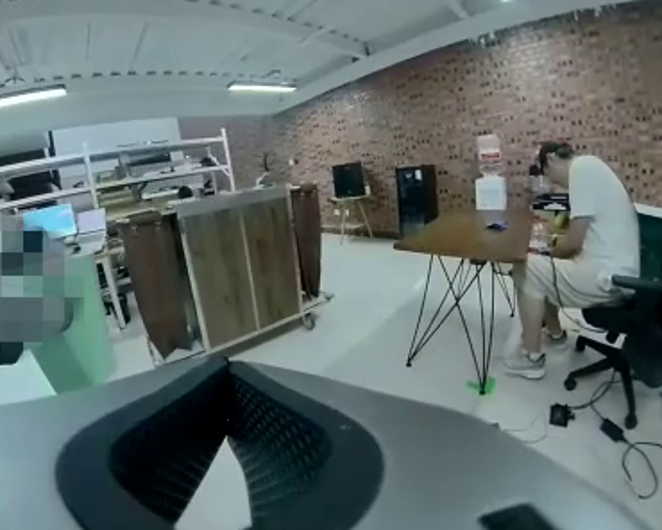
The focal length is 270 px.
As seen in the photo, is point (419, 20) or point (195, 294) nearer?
point (195, 294)

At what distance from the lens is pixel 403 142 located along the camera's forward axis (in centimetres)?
367.7

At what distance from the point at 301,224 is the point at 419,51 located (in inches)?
118.38

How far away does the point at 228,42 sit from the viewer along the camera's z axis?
2.373 meters

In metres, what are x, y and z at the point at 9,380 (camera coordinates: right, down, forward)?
(-2.157, 0.998, 0.997)

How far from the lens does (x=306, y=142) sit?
15.401 ft

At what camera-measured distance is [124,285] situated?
8.541ft

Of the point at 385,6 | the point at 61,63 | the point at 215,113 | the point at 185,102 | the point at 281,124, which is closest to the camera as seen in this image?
the point at 61,63

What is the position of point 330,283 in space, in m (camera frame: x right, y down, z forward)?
(-0.006, 0.195, 2.890)

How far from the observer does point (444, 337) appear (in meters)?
1.929

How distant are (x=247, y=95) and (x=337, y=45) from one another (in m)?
2.118

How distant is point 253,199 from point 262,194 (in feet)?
0.231

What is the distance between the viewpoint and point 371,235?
4.384 metres

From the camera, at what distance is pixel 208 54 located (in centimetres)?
251.1

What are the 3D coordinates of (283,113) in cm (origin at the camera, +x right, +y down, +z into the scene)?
(-77.7, -295.3, 478.7)

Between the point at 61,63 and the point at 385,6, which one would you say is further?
the point at 385,6

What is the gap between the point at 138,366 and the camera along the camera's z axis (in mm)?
1547

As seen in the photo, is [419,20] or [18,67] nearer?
[18,67]

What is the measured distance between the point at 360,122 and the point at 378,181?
94.2 centimetres

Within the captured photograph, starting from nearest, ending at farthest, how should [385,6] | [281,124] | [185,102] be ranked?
1. [385,6]
2. [185,102]
3. [281,124]

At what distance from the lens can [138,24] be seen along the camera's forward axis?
1464 mm

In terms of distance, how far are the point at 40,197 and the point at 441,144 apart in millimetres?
5003

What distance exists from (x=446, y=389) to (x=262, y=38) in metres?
3.753
